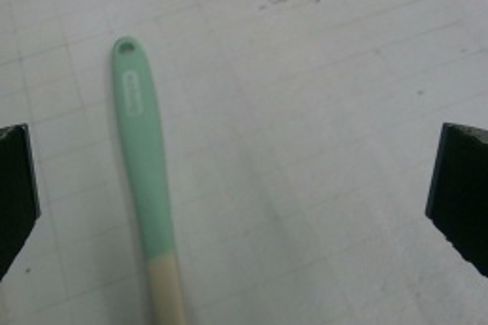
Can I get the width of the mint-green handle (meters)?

0.017 metres

